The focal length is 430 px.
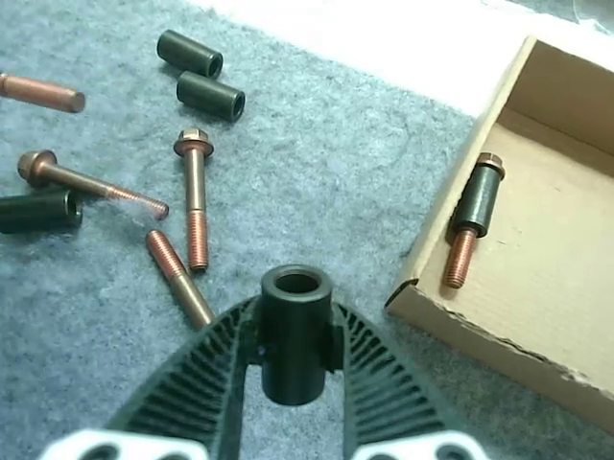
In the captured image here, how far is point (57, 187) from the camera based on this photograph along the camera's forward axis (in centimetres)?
21.9

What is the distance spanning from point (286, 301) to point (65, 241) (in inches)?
6.21

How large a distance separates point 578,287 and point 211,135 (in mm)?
211

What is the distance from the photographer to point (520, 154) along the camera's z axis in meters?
0.250

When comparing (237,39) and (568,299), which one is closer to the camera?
(568,299)

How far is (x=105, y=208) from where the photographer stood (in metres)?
0.222

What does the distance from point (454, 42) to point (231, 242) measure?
0.643 feet

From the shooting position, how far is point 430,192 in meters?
0.239

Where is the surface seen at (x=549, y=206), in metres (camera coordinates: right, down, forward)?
(0.127, -0.013, 0.238)

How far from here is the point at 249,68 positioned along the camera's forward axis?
26.4cm

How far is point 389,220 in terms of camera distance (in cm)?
23.0

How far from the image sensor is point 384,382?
0.299ft

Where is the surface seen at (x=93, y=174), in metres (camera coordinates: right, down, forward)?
(-0.119, -0.030, 0.229)

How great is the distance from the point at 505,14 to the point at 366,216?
18.6cm

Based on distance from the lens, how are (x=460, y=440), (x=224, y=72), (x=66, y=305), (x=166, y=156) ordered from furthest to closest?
(x=224, y=72) → (x=166, y=156) → (x=66, y=305) → (x=460, y=440)

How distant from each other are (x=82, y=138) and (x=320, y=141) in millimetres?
130

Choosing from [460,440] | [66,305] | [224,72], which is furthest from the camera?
[224,72]

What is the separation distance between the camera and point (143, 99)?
0.820 ft

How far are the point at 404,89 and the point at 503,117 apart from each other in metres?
0.061

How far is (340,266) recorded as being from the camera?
218 mm

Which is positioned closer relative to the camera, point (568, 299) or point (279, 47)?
point (568, 299)

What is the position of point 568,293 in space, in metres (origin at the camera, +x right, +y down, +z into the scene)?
(0.126, 0.032, 0.220)
